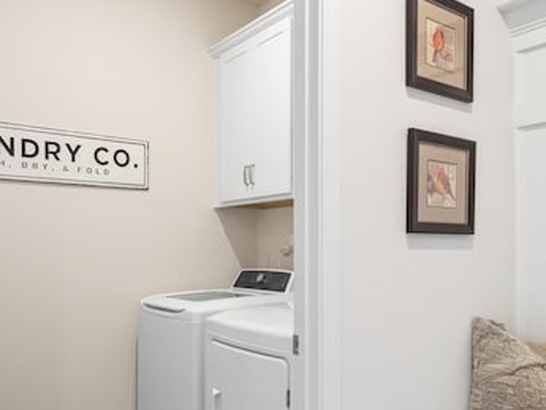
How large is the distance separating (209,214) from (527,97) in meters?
1.96

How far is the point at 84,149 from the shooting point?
9.46ft

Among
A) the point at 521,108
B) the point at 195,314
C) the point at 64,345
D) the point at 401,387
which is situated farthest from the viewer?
the point at 64,345

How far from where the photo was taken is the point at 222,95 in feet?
10.5

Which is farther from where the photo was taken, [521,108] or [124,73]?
[124,73]

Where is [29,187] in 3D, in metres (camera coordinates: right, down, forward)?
(-1.16, -0.07, 2.76)

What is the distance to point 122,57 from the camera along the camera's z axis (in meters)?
3.03

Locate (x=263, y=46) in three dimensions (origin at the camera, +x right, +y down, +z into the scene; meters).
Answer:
(-0.04, -0.81, 2.81)

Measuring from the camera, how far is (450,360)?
1.62 metres

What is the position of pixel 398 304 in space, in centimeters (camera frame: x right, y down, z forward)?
(37, 29, 151)

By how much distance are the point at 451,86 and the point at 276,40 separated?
125 centimetres

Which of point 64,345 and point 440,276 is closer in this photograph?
point 440,276

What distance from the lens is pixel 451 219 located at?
5.36 ft

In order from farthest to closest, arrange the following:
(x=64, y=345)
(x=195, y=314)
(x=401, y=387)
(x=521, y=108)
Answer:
(x=64, y=345)
(x=195, y=314)
(x=521, y=108)
(x=401, y=387)

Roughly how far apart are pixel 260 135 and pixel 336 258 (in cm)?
155

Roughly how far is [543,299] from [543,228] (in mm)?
258

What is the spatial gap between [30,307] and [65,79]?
1.15m

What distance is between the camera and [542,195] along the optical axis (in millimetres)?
1812

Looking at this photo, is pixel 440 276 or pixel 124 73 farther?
pixel 124 73

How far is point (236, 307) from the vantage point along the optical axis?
2339 mm

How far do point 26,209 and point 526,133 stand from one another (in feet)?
7.54

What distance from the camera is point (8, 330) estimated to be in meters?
2.65

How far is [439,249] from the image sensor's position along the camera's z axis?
5.31ft
